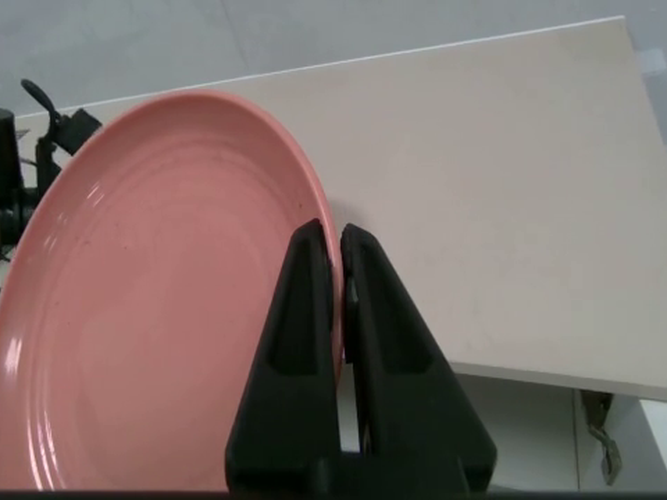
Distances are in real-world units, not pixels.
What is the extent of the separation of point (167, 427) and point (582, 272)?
1.155ft

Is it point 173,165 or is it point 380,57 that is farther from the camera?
point 380,57

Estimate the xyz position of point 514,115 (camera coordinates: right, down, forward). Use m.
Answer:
(0.217, -0.162, 0.561)

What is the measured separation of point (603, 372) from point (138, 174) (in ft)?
1.064

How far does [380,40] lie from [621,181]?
1.618 ft

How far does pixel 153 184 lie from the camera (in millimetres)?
188

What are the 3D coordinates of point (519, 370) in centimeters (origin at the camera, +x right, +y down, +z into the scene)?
(13.5, 8.8, 34.1)

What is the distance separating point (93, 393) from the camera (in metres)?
0.173

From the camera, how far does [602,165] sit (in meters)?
0.465

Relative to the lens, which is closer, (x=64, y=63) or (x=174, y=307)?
(x=174, y=307)

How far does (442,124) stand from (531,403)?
415mm

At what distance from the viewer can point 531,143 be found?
51.7cm

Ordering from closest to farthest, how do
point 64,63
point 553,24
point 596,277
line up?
point 596,277
point 553,24
point 64,63

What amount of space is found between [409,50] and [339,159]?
31.4 cm

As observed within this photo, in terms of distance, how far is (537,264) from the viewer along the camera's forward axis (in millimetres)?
402

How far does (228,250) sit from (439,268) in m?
0.293

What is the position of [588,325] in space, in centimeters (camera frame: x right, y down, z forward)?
(19.0, 5.7, 35.1)

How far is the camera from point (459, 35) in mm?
746

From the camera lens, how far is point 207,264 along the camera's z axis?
16.9 centimetres

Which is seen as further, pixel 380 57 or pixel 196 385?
pixel 380 57

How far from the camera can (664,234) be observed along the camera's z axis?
0.390 m

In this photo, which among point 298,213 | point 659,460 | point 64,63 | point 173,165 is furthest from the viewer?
point 64,63

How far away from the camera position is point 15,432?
0.170 m
